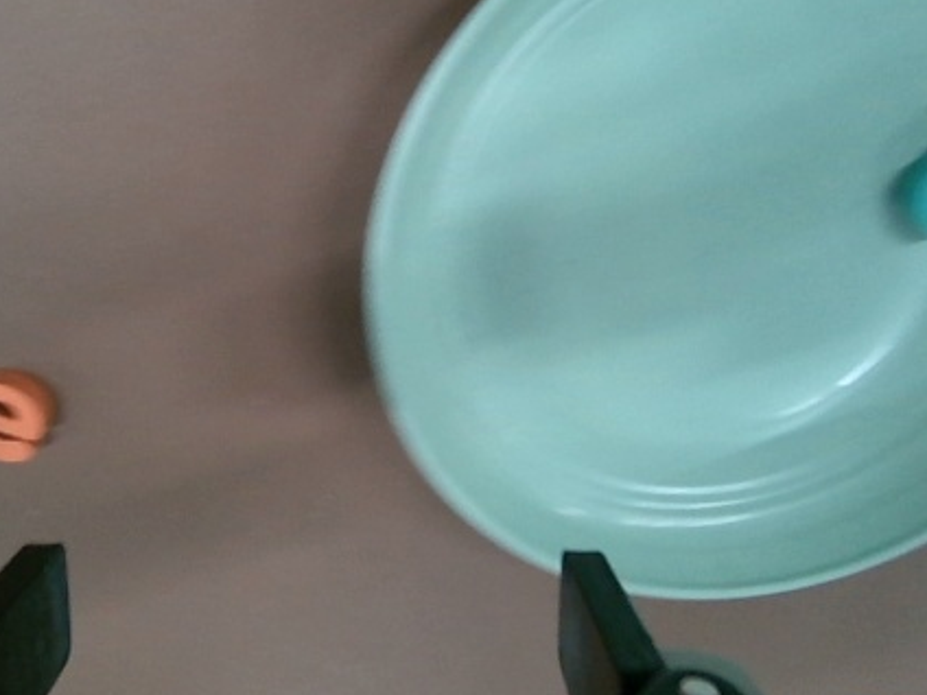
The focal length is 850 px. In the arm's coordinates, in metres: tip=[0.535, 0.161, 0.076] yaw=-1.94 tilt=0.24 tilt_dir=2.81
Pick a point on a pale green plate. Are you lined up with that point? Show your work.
Pale green plate: pixel (670, 339)
Spot straight below the gripper: (332, 371)
Error right in the picture ≈ 0.094 m
Error up in the picture ≈ 0.010 m
Picture right, in the arm's axes = (cos(yaw), sin(yaw)) = (cos(-1.94), sin(-1.94)) = (-0.361, -0.933)
Picture up, in the arm's axes = (-sin(yaw), cos(yaw)) = (0.933, -0.361)
Move = error right × picture right + error up × picture up = 0.094 × (-0.361, -0.933) + 0.010 × (0.933, -0.361) = (-0.025, -0.091) m
Target = tip + move = (0.535, 0.161) + (-0.025, -0.091) = (0.510, 0.070) m
Length of the move = √((-0.025)² + (-0.091)²) = 0.094 m
Lined up (within 0.02 m)? 0.094 ≥ 0.02, so no
